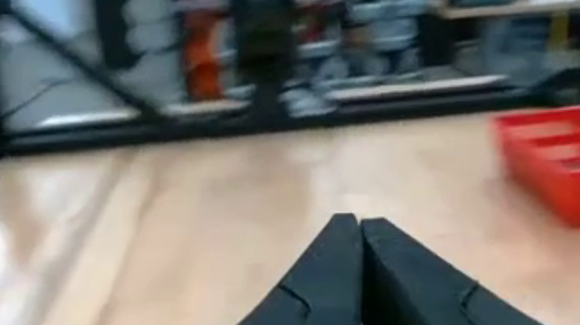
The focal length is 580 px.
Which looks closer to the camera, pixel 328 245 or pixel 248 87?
pixel 328 245

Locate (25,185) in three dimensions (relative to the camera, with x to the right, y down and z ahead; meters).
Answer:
(-0.271, 0.023, 0.602)

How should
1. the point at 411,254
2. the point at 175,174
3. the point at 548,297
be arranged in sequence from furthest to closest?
the point at 175,174 → the point at 548,297 → the point at 411,254

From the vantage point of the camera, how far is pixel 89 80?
74.6cm

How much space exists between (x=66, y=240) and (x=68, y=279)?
2.47 inches

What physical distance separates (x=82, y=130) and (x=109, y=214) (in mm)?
235

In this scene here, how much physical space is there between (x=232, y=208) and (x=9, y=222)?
20.1 cm

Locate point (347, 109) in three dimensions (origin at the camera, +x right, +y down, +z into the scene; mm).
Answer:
(71, -66, 712)

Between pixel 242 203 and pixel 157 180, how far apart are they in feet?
0.365

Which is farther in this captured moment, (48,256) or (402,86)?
(402,86)

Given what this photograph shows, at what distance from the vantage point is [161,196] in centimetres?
55.4

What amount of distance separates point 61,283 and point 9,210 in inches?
6.23

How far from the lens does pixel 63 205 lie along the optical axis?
55.5 centimetres

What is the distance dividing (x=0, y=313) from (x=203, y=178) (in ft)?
0.755

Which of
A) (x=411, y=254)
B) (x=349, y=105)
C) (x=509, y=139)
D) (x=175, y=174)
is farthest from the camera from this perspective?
(x=349, y=105)

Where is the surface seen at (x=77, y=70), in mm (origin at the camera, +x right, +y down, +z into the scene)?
(-269, -118, 738)

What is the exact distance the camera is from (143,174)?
602mm

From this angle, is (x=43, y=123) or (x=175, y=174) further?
(x=43, y=123)

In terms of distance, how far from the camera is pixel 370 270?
0.087 meters

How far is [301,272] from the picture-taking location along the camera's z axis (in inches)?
3.18

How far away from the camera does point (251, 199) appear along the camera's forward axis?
531 mm

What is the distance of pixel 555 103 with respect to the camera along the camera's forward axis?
2.288 ft

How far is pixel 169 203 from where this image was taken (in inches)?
21.28
